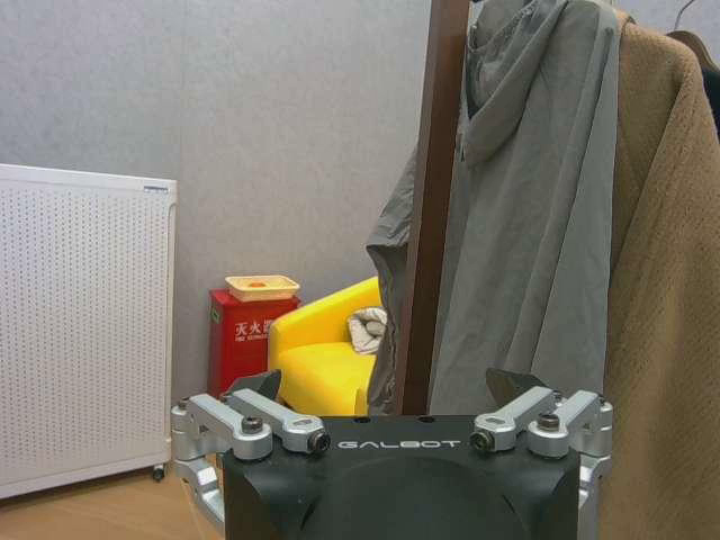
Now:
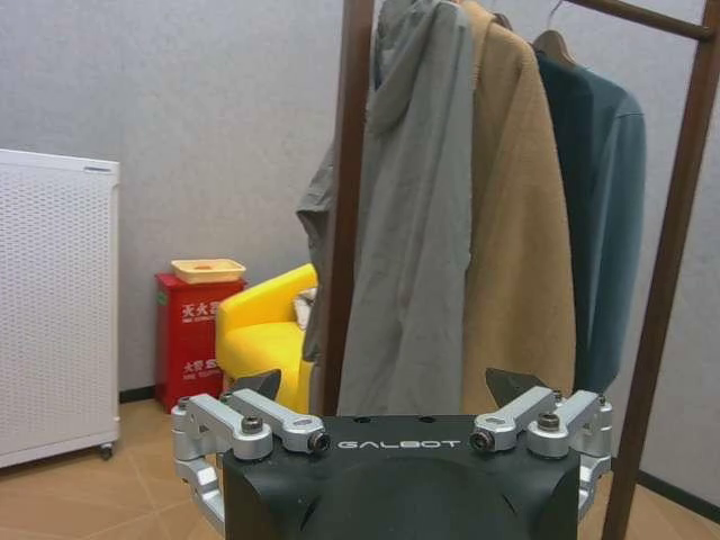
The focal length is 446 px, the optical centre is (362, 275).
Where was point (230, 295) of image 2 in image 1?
[283, 313]
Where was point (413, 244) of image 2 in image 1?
[530, 311]
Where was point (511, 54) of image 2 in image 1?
[662, 63]
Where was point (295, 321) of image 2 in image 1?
[349, 342]
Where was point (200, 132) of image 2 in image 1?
[257, 147]
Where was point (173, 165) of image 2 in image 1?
[230, 181]
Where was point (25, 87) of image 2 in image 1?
[91, 107]
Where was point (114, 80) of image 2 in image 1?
[174, 97]
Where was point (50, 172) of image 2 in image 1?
[110, 192]
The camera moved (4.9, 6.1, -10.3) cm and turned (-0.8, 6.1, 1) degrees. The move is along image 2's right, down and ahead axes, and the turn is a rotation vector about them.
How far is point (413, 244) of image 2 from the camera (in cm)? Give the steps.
Match in image 1: (530, 311)
Lens distortion: small
Corrected for the turn = (530, 311) rotated by (0.8, -6.1, -1) degrees = (478, 301)
Shift in x = 478 - 413 = 65 px
Pixels from centre = 478 - 362 = 116 px
Depth = (focal length × move right - pixels from centre × move ahead) / shift = (446 × 4.9 - 116 × (-10.3)) / 65 = (2185.4 - (-1194.8)) / 65 = 3380.2 / 65 = 52.0 cm
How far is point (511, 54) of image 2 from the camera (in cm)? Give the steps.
Match in image 1: (662, 63)
Lens distortion: small
Corrected for the turn = (662, 63) rotated by (0.8, -6.1, -1) degrees = (596, 64)
Shift in x = 596 - 511 = 85 px
Pixels from centre = 596 - 362 = 234 px
Depth = (focal length × move right - pixels from centre × move ahead) / shift = (446 × 4.9 - 234 × (-10.3)) / 85 = (2185.4 - (-2410.2)) / 85 = 4595.6 / 85 = 54.1 cm
